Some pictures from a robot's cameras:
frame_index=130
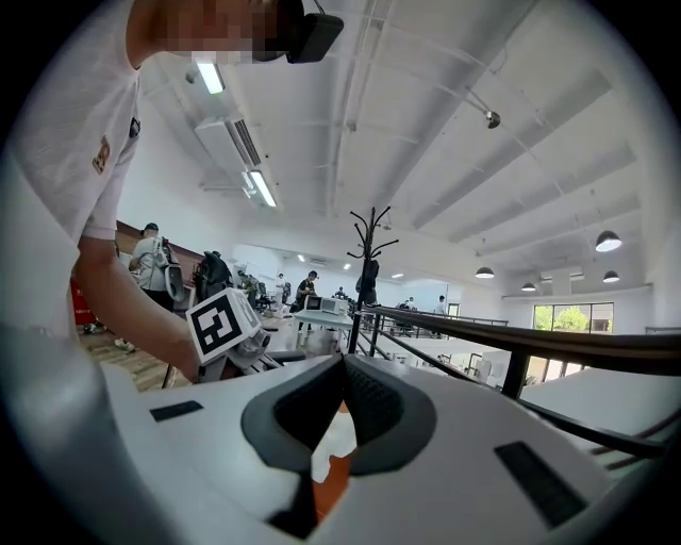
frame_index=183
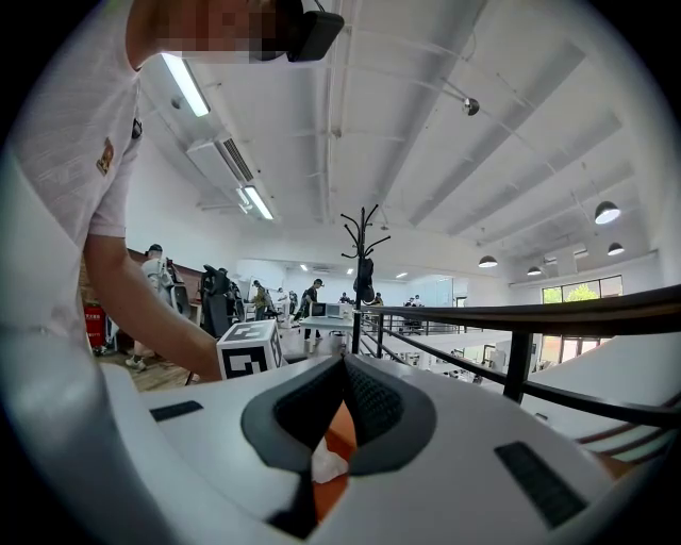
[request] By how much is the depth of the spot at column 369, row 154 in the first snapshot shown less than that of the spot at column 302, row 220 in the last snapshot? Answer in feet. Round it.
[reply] 8 ft
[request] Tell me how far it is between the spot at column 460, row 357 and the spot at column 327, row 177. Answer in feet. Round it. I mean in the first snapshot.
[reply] roughly 26 ft
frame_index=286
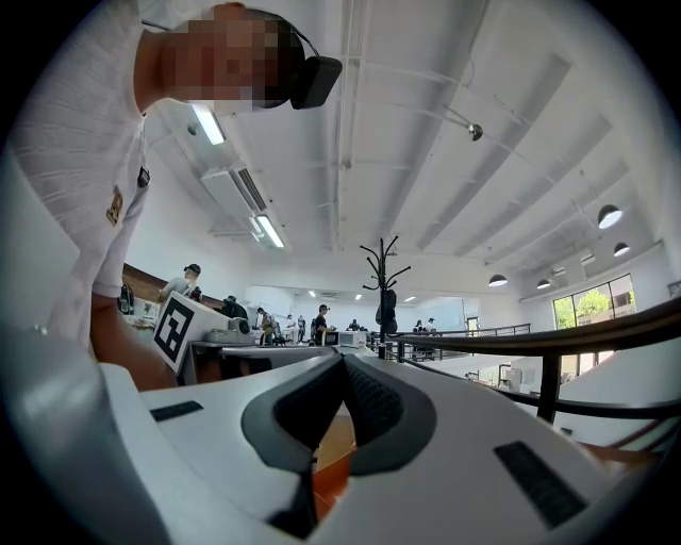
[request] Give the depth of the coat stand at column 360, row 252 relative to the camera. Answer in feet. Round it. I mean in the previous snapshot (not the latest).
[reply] roughly 4 ft
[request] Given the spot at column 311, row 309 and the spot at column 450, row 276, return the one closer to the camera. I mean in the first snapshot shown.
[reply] the spot at column 311, row 309
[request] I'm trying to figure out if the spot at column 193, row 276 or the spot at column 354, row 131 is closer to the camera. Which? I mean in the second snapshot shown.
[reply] the spot at column 354, row 131
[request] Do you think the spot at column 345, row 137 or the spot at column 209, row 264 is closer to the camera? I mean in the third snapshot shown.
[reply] the spot at column 345, row 137
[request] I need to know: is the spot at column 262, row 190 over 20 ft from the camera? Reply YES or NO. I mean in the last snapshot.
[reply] NO
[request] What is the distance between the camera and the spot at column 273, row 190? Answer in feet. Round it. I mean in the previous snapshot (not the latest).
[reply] roughly 13 ft
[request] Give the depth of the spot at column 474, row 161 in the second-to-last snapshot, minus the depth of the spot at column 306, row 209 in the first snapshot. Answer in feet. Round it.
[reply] -9 ft
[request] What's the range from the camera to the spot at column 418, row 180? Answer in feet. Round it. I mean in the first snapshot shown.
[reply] roughly 11 ft
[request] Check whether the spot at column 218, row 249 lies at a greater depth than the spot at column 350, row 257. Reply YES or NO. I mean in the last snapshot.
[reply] NO
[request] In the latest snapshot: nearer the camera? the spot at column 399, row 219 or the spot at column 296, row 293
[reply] the spot at column 399, row 219
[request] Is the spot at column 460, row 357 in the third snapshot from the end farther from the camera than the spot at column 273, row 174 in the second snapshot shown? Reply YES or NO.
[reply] YES
